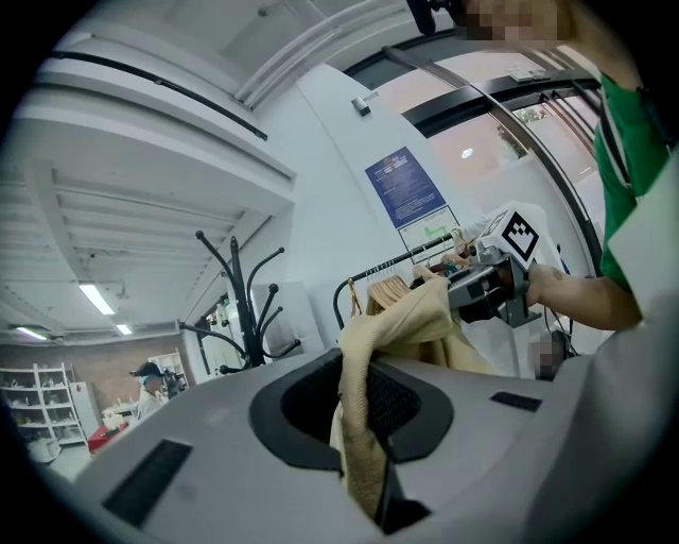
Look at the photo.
- Of the two, the surface at (341, 125) and the surface at (431, 208), which is closest to the camera?
- The surface at (431, 208)
- does the surface at (451, 278) sit closer to the lens than the surface at (433, 295) does
- No
- quick q: the surface at (413, 225) under 100 centimetres from the cam?
- Yes
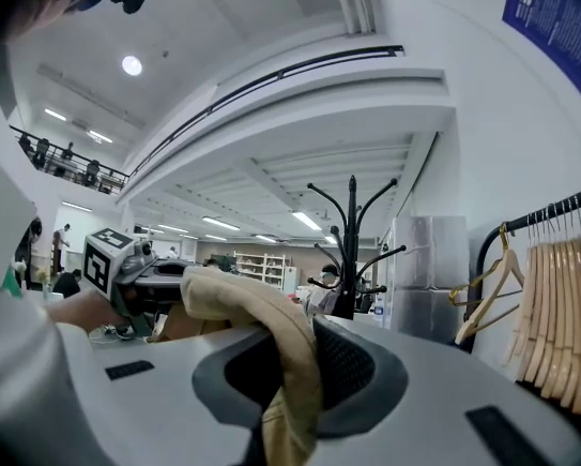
- Of the two, the surface at (311, 147) and the surface at (224, 136), which is closest to the camera?
- The surface at (224, 136)
- does the surface at (193, 195) sit closer to the lens than the surface at (330, 85) does
- No
- quick q: the surface at (248, 260) under 1000 centimetres from the cam?
- Yes
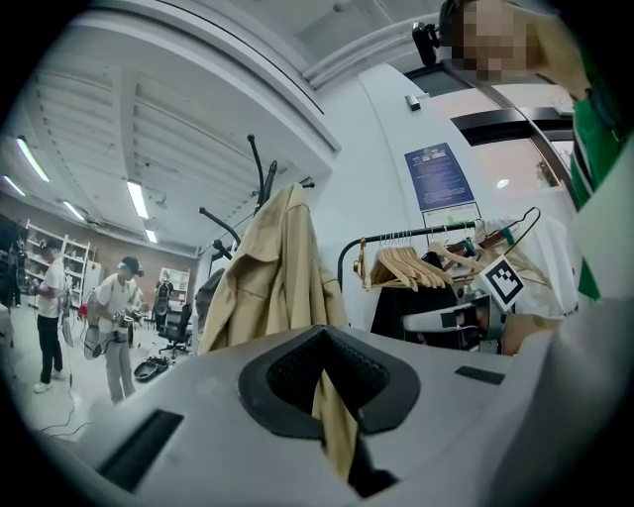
- Of the two, the surface at (212, 210) and the surface at (349, 215), which is closest to the camera?
- The surface at (349, 215)
- does the surface at (414, 132) sit closer to the lens than the surface at (242, 324) does
- No
- quick q: the surface at (332, 216) under 50 centimetres from the cam?
- No
